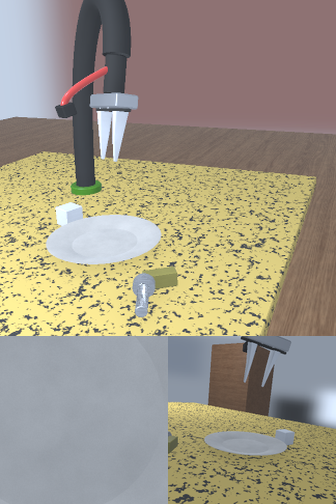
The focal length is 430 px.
**Question:** I want to know how far the plate at (60, 412) is from the camera. Measure in mm. Just the number.
**Answer:** 281

**Question:** Let me check the distance from the plate at (60, 412) to the spot at pixel (42, 361). Measure in mm. Just the number.
**Answer:** 35

**Question:** What depth does the camera see the spot at pixel (42, 361) at, in mm? Just the number.
**Answer:** 274

**Question:** is the camera less than 100 millimetres away from the spot at pixel (67, 401)
Answer yes or no.
**Answer:** no

**Question:** Please report the distance between the lens and the spot at pixel (50, 489). Measure in mm. Just the number.
**Answer:** 292

